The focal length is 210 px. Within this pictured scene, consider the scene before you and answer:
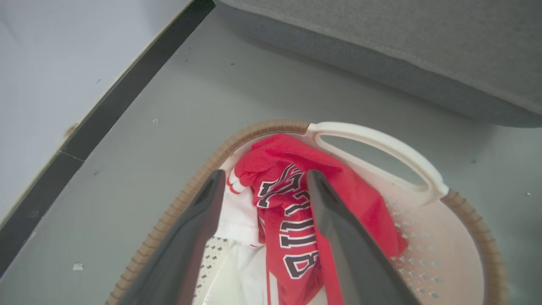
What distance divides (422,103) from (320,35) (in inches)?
7.27

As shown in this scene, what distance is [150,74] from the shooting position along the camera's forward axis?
402 millimetres

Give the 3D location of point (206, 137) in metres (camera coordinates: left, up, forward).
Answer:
(0.113, 0.018, 0.363)

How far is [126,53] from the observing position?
1.122ft

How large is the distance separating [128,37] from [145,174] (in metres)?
0.23

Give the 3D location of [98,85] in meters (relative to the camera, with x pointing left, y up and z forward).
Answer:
(0.278, 0.100, 0.323)

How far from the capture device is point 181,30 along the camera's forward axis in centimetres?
42.4

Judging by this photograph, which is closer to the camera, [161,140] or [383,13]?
[383,13]

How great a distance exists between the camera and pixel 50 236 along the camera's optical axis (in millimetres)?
299

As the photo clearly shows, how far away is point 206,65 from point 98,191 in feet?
0.98

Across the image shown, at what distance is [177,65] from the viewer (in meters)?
0.42

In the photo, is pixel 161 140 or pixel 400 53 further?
pixel 161 140

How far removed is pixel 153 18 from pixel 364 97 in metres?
0.38

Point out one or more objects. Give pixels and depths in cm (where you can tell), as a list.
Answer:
- lettered garment (292, 220)
- dark skirting board (127, 80): 36.4 cm
- seat (423, 42): 18.9 cm

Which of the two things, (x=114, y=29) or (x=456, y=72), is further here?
(x=114, y=29)

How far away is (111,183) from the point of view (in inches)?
13.06

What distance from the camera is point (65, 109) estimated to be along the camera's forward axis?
0.29 m

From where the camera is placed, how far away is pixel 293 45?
0.847 feet
